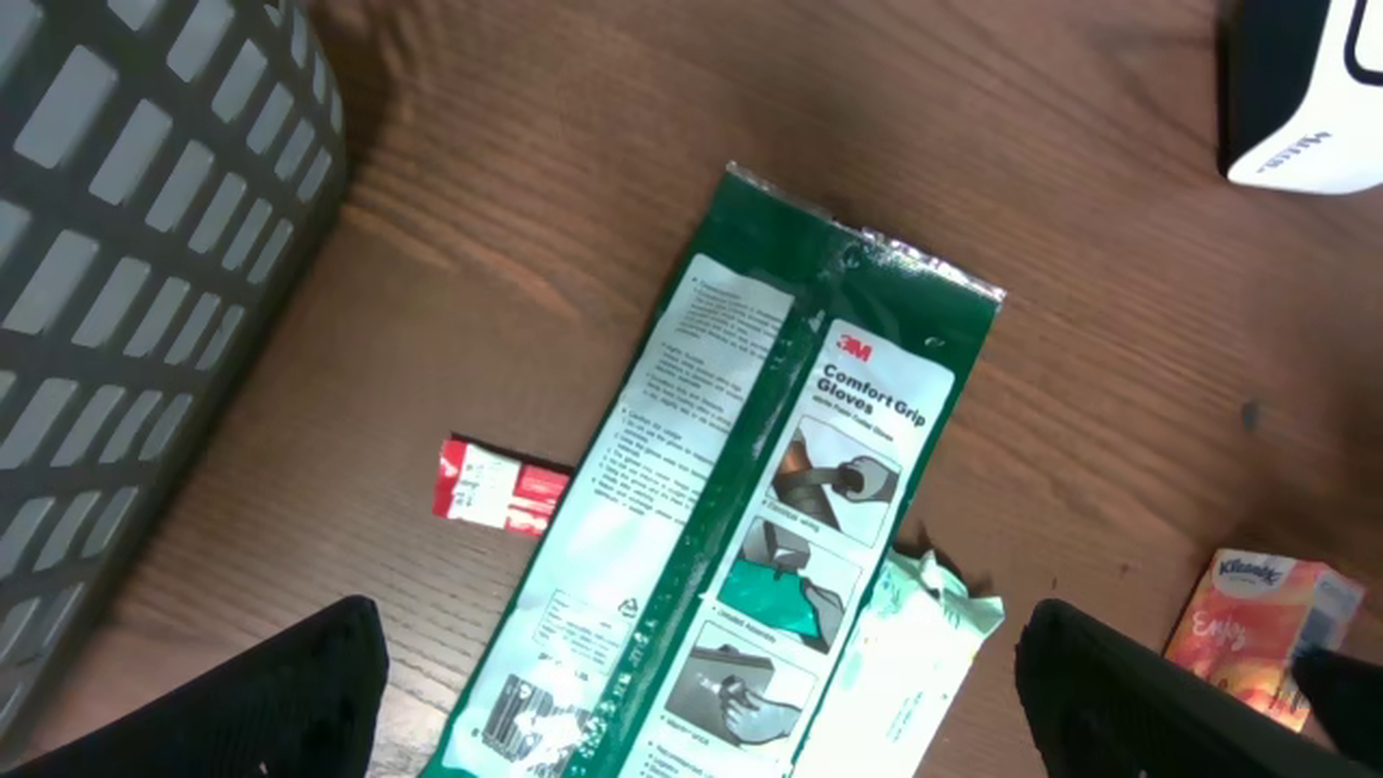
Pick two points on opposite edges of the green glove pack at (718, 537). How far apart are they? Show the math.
Actual size ≈ 13.2 cm
Endpoints: (578, 467), (863, 609)
Size in pixels = √((863 − 578)² + (609 − 467)²) = 318 px
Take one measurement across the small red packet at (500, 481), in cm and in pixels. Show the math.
Actual size ≈ 3.3 cm
Endpoints: (490, 525), (508, 452)
Size in pixels = √((508 − 490)² + (525 − 452)²) = 75 px
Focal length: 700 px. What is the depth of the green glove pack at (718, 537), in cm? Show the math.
Depth = focal length × actual size / size in pixels = 700 × 13.2 / 318 = 29.1 cm
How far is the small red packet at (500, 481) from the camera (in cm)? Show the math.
Depth = focal length × actual size / size in pixels = 700 × 3.3 / 75 = 30.8 cm
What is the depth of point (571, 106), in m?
0.337
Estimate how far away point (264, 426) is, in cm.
30.3
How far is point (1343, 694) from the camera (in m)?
0.247
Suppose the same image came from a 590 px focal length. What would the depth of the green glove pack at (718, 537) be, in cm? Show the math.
Depth = focal length × actual size / size in pixels = 590 × 13.2 / 318 = 24.5 cm
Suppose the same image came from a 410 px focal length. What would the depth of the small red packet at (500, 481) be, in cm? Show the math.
Depth = focal length × actual size / size in pixels = 410 × 3.3 / 75 = 18.0 cm
